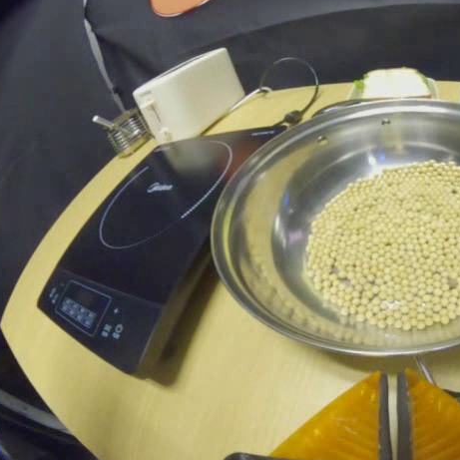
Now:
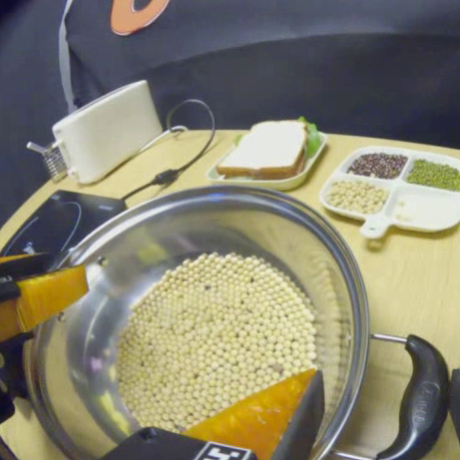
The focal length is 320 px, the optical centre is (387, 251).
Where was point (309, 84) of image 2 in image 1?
[392, 45]
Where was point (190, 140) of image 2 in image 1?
[283, 96]
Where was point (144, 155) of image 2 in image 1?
[236, 113]
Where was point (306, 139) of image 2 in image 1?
[423, 79]
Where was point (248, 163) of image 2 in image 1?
[388, 94]
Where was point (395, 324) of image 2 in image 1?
out of view
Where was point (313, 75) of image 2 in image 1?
[396, 37]
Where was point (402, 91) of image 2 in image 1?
out of view
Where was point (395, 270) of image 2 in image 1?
out of view
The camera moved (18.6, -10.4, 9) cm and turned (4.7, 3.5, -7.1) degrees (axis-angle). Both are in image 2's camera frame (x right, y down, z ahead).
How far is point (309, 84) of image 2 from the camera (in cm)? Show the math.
In image 1: (392, 45)
Lens distortion: too large to triangulate
Depth: about 52.6 cm
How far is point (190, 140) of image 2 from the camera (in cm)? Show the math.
In image 1: (283, 96)
Lens distortion: too large to triangulate
Depth: about 51.1 cm
